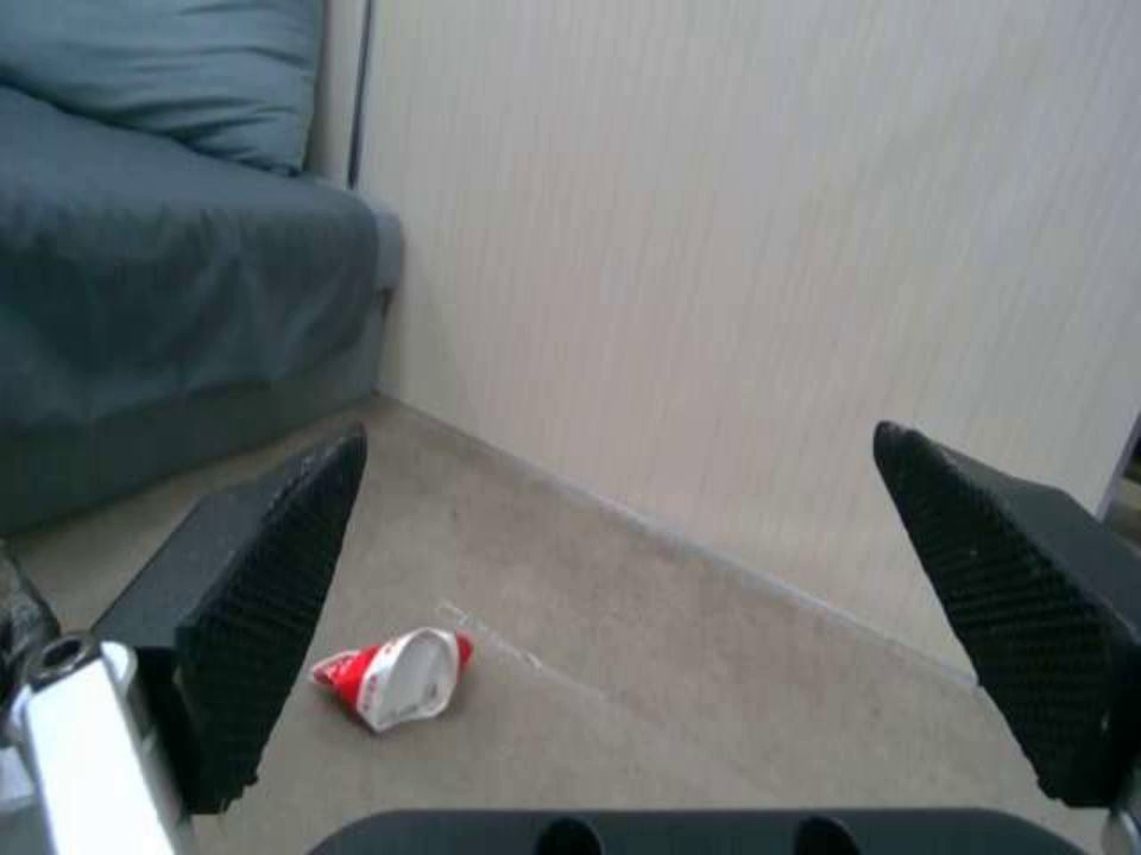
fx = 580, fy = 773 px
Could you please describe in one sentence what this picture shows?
A crumpled red and white paper cup lies on a beige floor between two black gripper fingers, with a pale wall behind it and a blue-grey sofa with a cushion on the left.
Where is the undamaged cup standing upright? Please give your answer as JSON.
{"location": "on the floor, towards the lower left", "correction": "The cup is not undamaged or upright; it is crumpled and lying on its side."}
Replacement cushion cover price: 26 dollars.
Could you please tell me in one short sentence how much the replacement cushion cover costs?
The replacement cushion cover costs 26 dollars.
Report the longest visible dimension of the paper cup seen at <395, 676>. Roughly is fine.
approx. 13 cm
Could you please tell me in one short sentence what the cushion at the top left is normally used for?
It is normally used for resting or leaning on comfortably.
